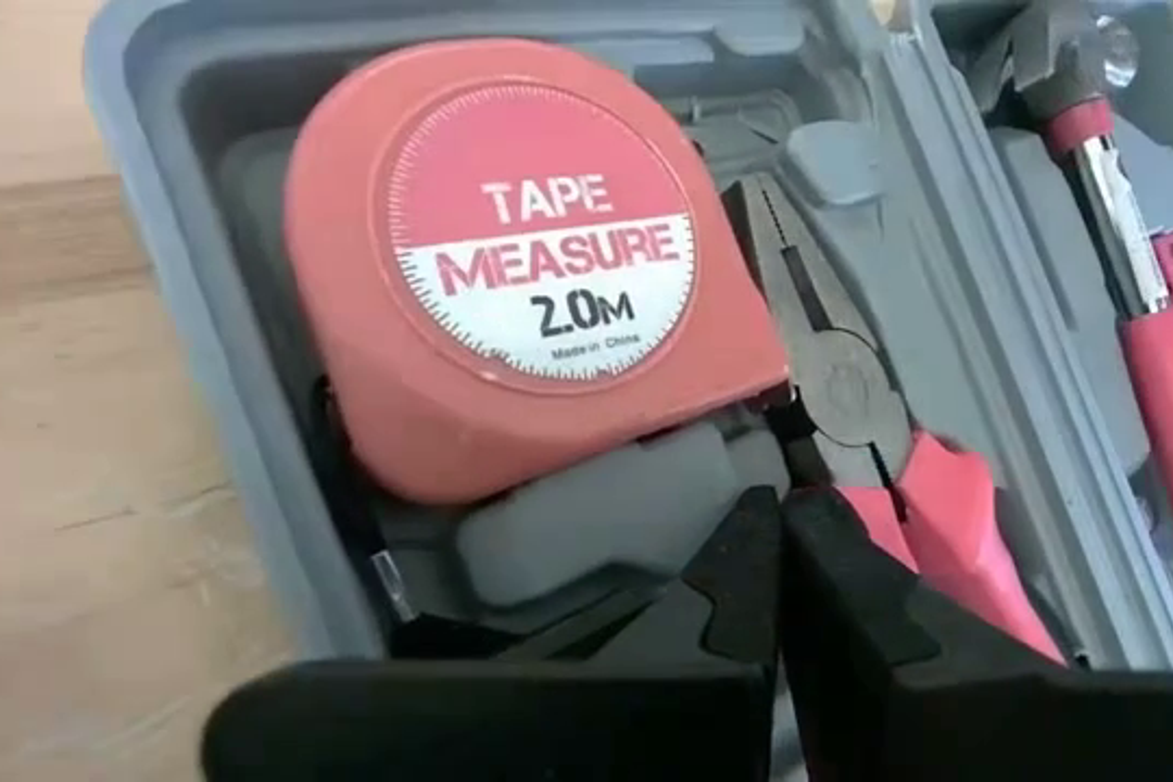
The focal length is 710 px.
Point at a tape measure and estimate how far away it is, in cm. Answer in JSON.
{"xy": [533, 300], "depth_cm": 8.1}
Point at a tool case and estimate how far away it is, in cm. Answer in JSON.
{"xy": [813, 94], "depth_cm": 12.6}
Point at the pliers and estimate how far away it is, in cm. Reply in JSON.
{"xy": [913, 485], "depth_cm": 11.2}
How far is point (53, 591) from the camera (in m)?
0.078
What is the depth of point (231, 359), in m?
0.078
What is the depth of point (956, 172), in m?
0.125
